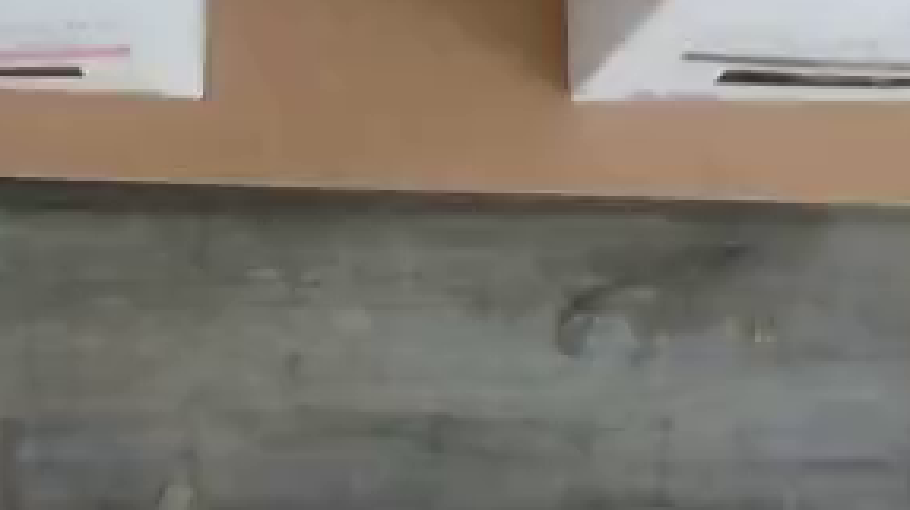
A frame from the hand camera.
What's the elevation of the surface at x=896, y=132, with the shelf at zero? roughly 0 mm
